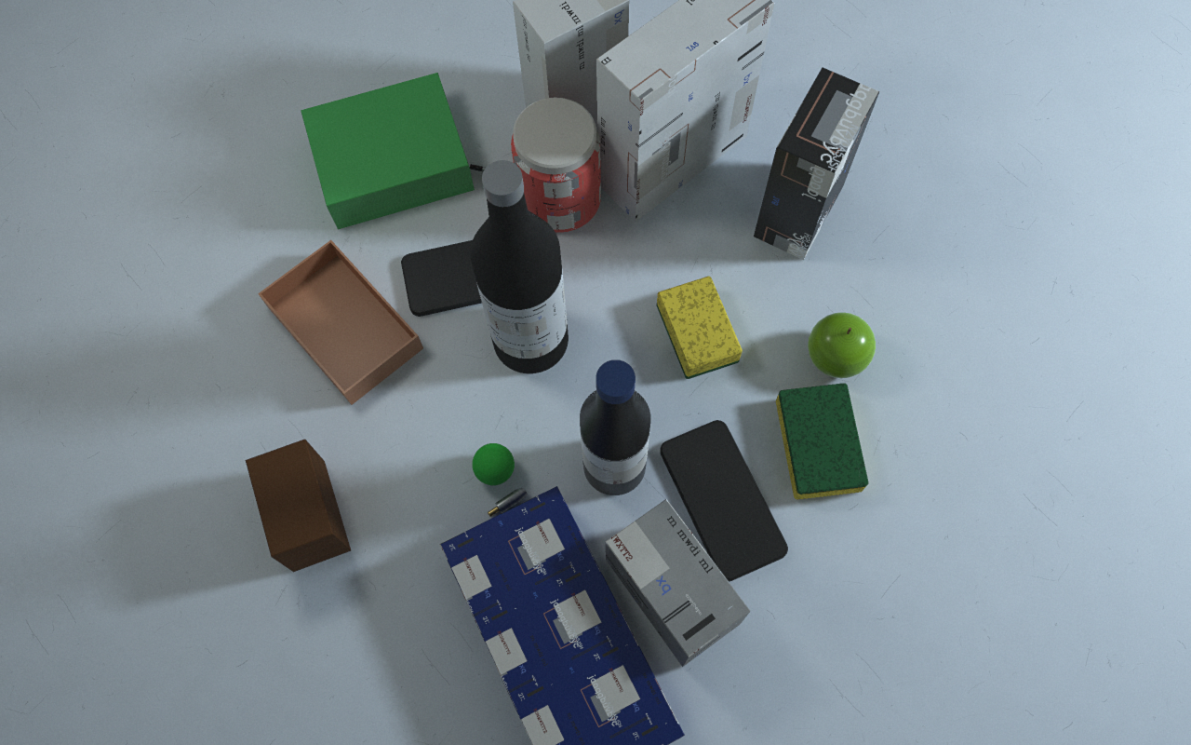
Do you know how wide the box at (387, 151) is? Give it in centimeters. Format: JSON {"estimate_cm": 14.8}
Need depth of the box at (387, 151) from the camera. Give it in centimeters. Format: JSON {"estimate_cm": 108.7}
